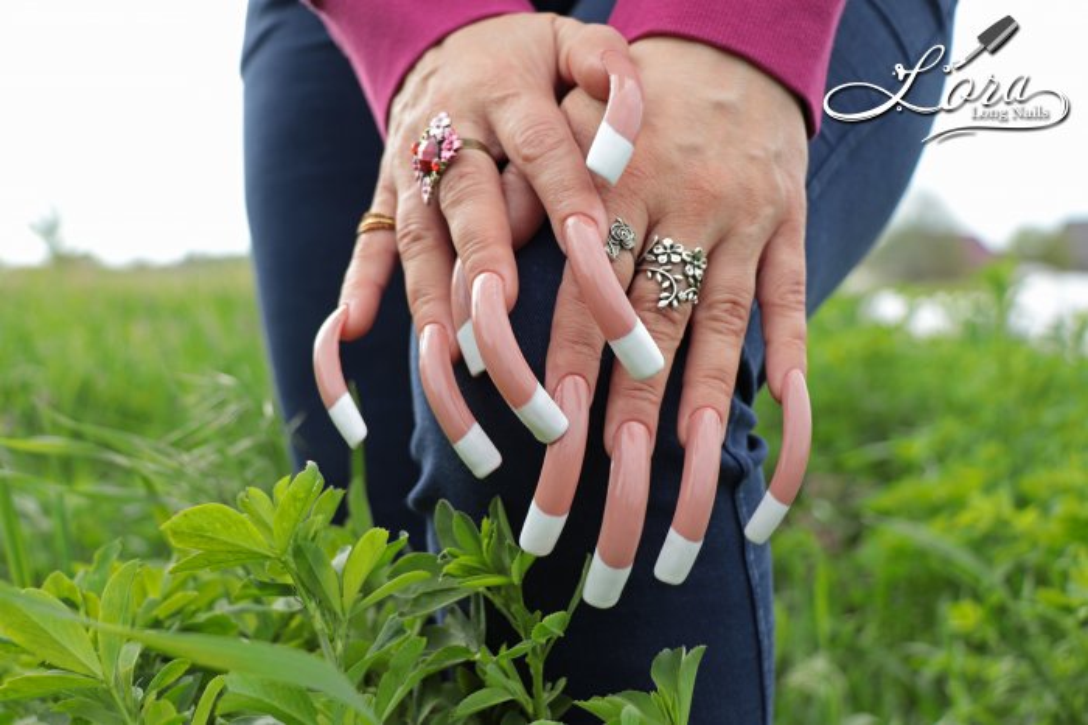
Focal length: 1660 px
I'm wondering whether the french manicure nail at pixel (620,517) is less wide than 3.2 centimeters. Yes
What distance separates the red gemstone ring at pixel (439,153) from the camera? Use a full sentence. The depth of the red gemstone ring at pixel (439,153) is 59.7 centimeters.
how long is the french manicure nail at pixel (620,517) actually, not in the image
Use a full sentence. A ruler laid along the french manicure nail at pixel (620,517) would read about 6.2 centimeters.
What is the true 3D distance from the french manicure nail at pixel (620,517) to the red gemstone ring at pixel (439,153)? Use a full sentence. The segment joining the french manicure nail at pixel (620,517) and the red gemstone ring at pixel (439,153) has a length of 15.1 centimeters.
